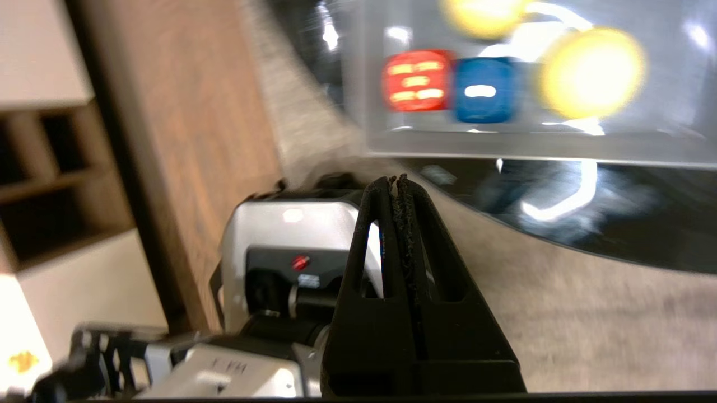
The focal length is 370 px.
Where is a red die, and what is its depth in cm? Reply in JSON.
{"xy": [417, 71], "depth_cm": 29.5}
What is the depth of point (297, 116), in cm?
87.9
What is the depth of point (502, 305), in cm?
82.0
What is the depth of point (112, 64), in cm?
107.9
